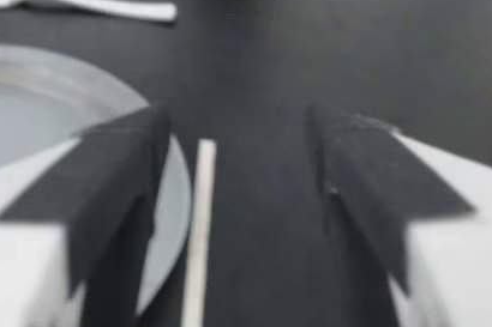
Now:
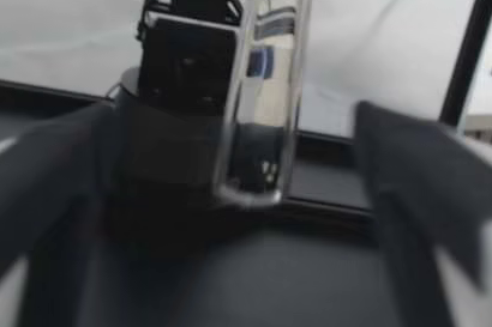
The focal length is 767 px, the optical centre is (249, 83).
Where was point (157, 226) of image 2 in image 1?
out of view
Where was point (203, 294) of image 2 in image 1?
out of view
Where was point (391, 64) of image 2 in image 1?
out of view
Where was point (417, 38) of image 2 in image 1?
out of view
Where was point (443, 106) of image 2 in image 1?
out of view
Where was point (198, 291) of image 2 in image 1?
out of view
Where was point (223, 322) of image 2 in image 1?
out of view
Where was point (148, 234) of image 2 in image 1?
out of view
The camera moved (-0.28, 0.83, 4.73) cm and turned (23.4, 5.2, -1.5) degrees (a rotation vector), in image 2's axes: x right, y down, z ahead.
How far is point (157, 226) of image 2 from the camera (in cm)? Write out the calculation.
Same point in image 1: out of view, so can't triangulate
Estimated depth ≈ 65.7 cm
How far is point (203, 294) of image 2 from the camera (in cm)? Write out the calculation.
Same point in image 1: out of view, so can't triangulate
Estimated depth ≈ 58.0 cm
